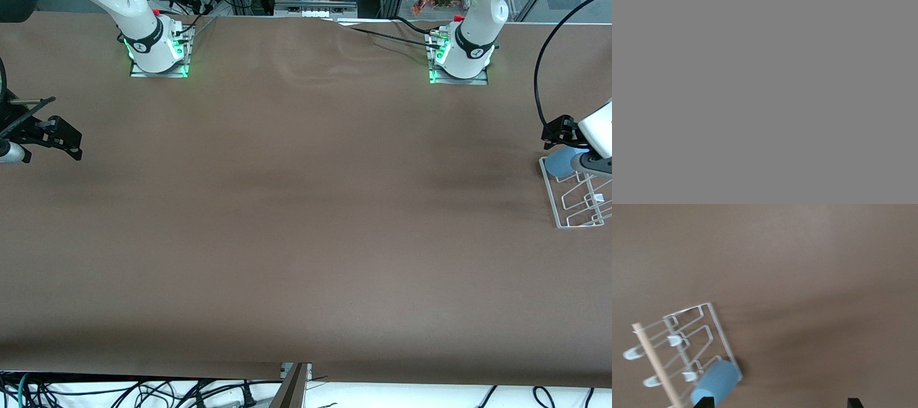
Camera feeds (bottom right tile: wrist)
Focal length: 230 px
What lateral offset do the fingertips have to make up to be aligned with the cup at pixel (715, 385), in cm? left: 17.0 cm
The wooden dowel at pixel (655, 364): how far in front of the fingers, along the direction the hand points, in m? 0.266 m
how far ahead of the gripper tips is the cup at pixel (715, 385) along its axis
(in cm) 32.4 cm
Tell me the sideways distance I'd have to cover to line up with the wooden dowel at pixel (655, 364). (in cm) left: 26.5 cm
